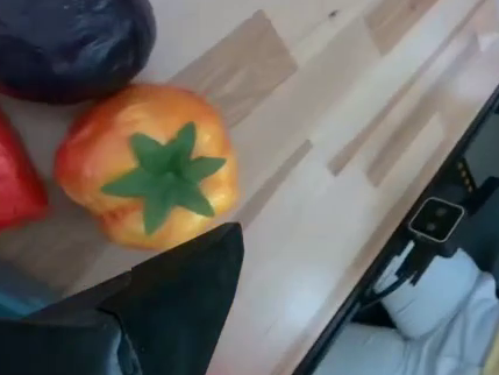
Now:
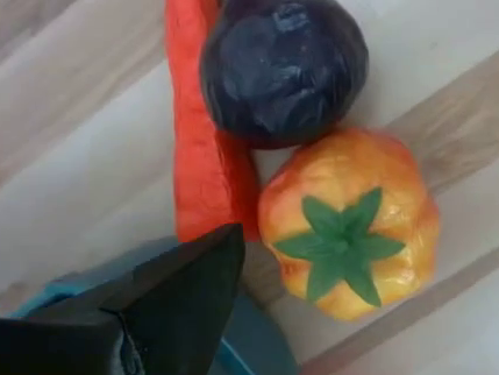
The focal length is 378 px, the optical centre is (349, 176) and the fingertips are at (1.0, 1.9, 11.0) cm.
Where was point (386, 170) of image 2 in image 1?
[192, 109]
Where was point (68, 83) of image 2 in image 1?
out of view
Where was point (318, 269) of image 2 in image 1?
[151, 203]
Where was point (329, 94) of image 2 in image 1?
[136, 45]
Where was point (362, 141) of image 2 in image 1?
[161, 90]
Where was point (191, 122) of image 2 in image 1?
out of view
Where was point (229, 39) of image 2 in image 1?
out of view
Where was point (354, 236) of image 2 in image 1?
[179, 165]
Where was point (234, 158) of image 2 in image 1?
[6, 126]
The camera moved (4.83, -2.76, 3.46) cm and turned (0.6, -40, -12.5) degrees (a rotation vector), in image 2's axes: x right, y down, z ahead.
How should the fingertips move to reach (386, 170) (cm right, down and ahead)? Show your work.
Match in image 1: (192, 109)
Lens distortion: small
Corrected for the turn = (192, 109) rotated by (-0.6, 40, 12.5) degrees = (483, 112)
Disparity in x = 483 − 386 = 97 px
Pixels from centre = 483 − 349 = 134 px
Depth = (focal length × move right − pixels from centre × move ahead) / disparity = (378 × 4.83 − 134 × 3.46) / 97 = (1825.74 − 463.64) / 97 = 1362.1 / 97 = 14.0 cm
Right of the camera = (x − centre x) × depth / focal length = (386 − 349) × 14.0 / 378 = 1.4 cm
Down from the camera = (y − centre y) × depth / focal length = (170 − 176) × 14.0 / 378 = -0.2 cm
From the fingertips = (right, down, depth) − fingertips = (1.4, -0.2, 14.0) − (1.0, 1.9, 11.0) = (0.4, -2.1, 3.0) cm
Between the fingers? no
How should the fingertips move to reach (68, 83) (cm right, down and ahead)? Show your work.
Match in image 1: out of view, so can't triangulate
Depth ≈ 18.5 cm
Right of the camera ≈ -14.0 cm
Down from the camera ≈ -4.6 cm
From the fingertips = (right, down, depth) − fingertips = (-14.0, -4.6, 18.5) − (1.0, 1.9, 11.0) = (-15.0, -6.5, 7.5) cm
Between the fingers? no
